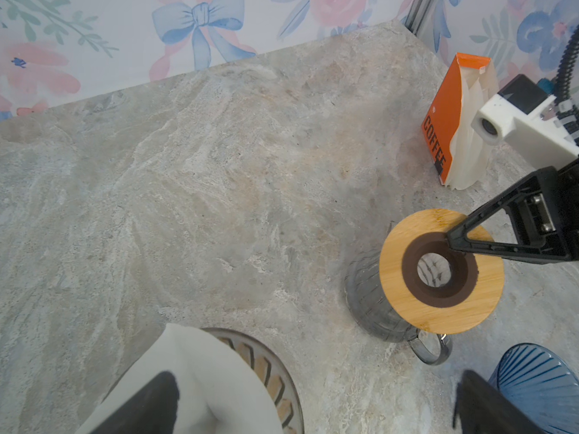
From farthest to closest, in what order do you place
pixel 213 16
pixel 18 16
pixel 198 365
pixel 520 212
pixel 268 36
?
pixel 268 36 → pixel 213 16 → pixel 18 16 → pixel 520 212 → pixel 198 365

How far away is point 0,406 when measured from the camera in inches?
11.37

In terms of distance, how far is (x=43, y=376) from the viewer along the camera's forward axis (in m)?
0.301

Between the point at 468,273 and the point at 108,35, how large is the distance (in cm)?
52.5

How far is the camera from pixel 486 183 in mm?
464

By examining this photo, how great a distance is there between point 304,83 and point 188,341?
479mm

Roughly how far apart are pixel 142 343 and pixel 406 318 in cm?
26.8

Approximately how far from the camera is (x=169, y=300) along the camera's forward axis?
34.1 cm

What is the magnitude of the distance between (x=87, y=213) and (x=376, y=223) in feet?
1.221

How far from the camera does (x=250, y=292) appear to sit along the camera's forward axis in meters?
0.351

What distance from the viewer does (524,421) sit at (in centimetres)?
6.5

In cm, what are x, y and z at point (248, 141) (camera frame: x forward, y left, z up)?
(45.6, 6.0, 10.8)

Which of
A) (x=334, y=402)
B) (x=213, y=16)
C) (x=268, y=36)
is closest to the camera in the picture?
(x=334, y=402)

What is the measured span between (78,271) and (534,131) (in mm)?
470

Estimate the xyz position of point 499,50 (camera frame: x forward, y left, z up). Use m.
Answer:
(0.559, -0.437, 0.323)

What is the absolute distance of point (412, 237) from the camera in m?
0.254

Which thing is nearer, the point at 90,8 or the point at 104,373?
the point at 104,373

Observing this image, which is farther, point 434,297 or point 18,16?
point 18,16

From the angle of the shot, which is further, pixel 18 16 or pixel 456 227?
pixel 18 16

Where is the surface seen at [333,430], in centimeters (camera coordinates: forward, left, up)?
(29.2, -4.6, -20.5)

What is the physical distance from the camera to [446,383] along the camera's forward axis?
31.8cm

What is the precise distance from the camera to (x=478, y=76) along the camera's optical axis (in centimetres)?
39.5

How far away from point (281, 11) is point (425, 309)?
52.3 centimetres
